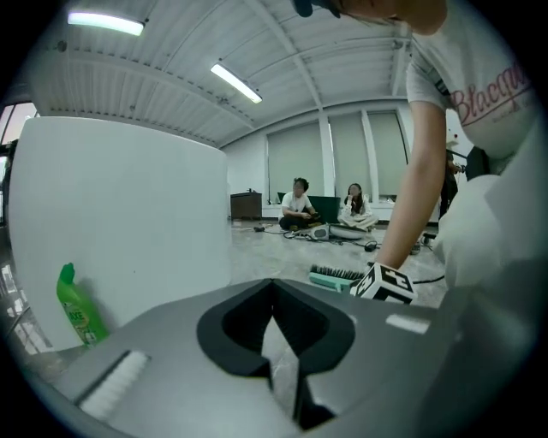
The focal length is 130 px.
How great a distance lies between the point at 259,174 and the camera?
3436mm

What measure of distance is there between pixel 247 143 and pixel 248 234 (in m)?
3.183

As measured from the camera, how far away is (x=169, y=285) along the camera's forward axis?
34.6cm

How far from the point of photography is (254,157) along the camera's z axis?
11.312ft

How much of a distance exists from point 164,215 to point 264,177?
322.7cm

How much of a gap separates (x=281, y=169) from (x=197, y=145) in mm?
3083

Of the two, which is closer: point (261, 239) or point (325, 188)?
point (261, 239)

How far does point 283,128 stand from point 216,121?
1.853 m

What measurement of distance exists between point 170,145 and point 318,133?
327.6 cm

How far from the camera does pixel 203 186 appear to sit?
42.9 cm

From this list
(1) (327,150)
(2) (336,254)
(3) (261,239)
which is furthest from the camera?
(1) (327,150)

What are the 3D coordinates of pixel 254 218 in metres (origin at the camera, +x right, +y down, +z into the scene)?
(-0.493, -0.036, 3.377)

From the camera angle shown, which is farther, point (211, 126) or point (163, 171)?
point (211, 126)

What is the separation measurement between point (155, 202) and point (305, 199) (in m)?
1.821

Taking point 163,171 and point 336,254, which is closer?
point 163,171

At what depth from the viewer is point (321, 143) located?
8.718 feet

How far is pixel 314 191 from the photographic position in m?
2.904

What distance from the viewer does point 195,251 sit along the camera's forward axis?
0.427 meters

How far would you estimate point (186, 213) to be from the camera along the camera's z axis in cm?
39.4

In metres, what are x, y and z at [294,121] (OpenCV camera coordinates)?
(0.535, -2.473, 2.751)

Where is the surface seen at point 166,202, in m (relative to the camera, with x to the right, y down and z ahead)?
(-0.337, -0.056, 0.340)

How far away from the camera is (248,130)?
3269 mm

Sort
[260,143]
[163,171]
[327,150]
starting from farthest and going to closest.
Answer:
[260,143] > [327,150] > [163,171]
